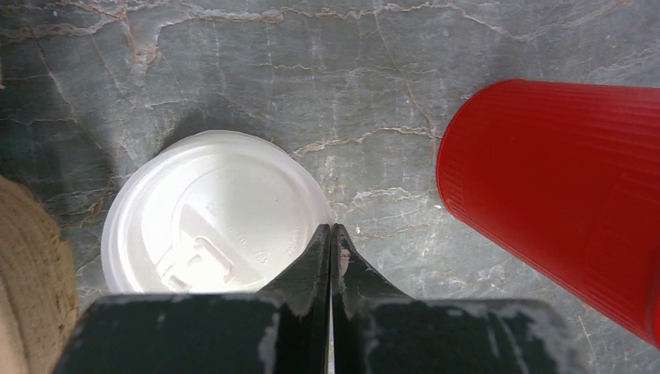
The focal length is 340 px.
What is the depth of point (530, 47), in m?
0.214
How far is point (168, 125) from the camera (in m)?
0.170
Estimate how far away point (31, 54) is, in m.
0.145
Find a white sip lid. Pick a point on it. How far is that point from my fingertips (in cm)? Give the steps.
Where the fingertips would meet: at (330, 230), depth ~ 14.9 cm
White sip lid: at (221, 208), depth ~ 16.6 cm
Ahead = object depth - fingertip depth = 16.6 - 14.9 = 1.7 cm
Right of the fingertips ~ -5.4 cm
Down from the fingertips ~ -0.9 cm
Distance = sqrt(ahead**2 + right**2 + down**2) = sqrt(1.7**2 + (-5.4)**2 + (-0.9)**2) = 5.7 cm
